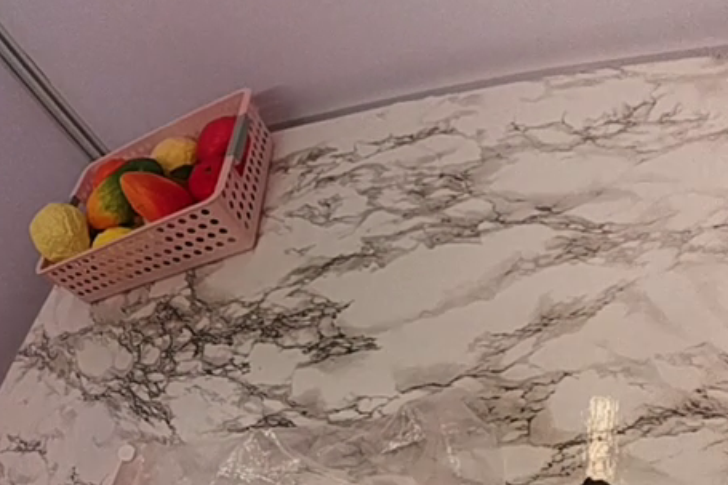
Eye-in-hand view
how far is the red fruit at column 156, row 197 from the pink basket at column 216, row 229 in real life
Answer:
My estimate is 3.0 inches.
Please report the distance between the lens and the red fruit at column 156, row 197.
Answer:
It's roughly 22.0 inches from the lens.
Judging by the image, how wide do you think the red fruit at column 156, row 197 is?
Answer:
It's about 2.1 inches across.
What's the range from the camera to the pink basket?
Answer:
Approximately 21.9 inches.
